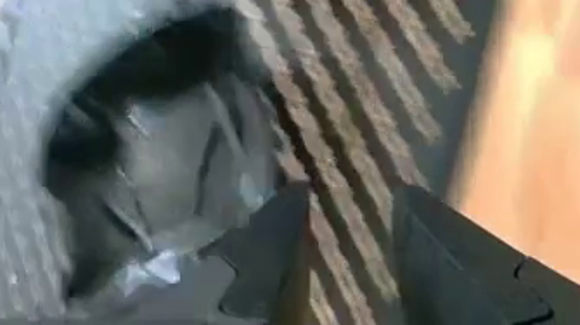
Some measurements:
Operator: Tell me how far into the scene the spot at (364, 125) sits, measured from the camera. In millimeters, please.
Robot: 178 millimeters.
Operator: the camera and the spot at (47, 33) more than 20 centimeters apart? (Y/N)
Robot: Y.
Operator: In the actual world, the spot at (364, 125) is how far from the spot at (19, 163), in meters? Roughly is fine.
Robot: 0.15 meters.
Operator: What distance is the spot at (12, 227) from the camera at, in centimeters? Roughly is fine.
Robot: 24 centimeters.
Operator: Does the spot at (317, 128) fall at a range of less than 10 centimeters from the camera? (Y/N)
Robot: N.
